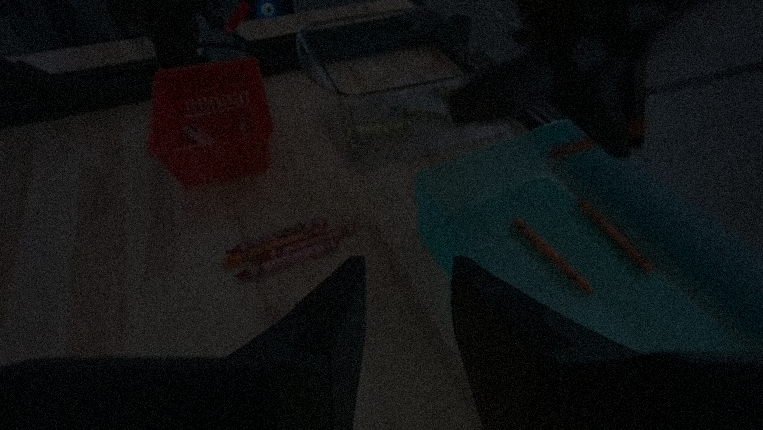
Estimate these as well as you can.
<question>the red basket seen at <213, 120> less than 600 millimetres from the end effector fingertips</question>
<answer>Yes</answer>
